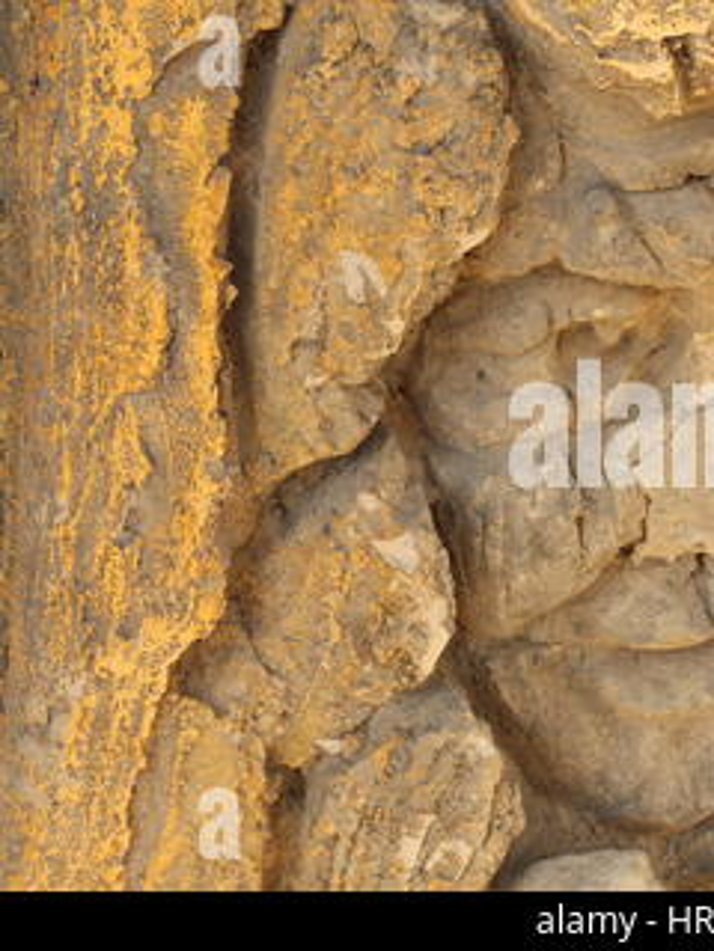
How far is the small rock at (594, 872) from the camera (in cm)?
273.0
